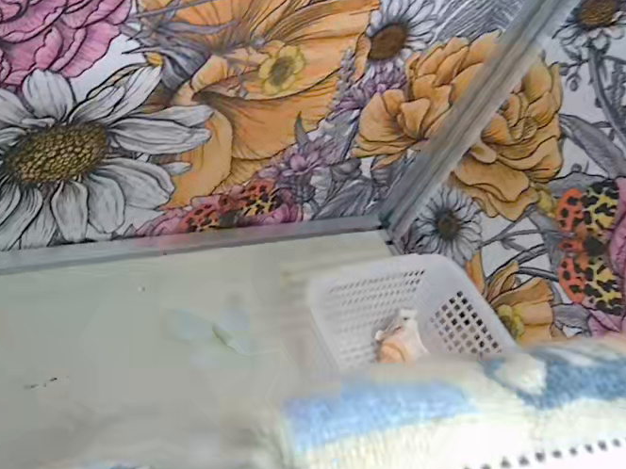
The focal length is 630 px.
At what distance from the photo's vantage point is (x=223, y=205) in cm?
85.2

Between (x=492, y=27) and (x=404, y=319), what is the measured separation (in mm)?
381

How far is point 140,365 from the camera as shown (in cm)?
68.6

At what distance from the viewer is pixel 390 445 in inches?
4.36

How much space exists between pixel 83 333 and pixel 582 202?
2.042ft

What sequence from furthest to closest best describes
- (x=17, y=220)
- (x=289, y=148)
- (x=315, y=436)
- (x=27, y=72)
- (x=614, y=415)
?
(x=289, y=148) → (x=17, y=220) → (x=27, y=72) → (x=614, y=415) → (x=315, y=436)

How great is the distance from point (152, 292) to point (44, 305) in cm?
12.0

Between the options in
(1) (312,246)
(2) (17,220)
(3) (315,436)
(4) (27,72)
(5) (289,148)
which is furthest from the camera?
(1) (312,246)

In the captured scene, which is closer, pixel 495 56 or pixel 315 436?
pixel 315 436

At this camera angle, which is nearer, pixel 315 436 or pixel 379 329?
pixel 315 436

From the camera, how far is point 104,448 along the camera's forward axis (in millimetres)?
617

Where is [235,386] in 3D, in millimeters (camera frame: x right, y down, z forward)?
(-89, 153, 725)

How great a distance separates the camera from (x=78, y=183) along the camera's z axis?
0.689 meters

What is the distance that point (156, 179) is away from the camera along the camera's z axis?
746 millimetres

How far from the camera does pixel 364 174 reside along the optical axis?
0.960 meters

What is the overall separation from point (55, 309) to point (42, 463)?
154 mm

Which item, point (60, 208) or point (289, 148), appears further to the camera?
point (289, 148)

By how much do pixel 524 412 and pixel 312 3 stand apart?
58.8 centimetres

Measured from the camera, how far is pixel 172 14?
0.582 meters

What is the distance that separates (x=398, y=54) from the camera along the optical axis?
30.65 inches

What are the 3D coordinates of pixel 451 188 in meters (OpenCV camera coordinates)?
(0.210, -0.072, 0.990)

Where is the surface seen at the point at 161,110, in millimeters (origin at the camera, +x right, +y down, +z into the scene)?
(-164, -127, 666)

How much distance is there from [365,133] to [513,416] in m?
0.771
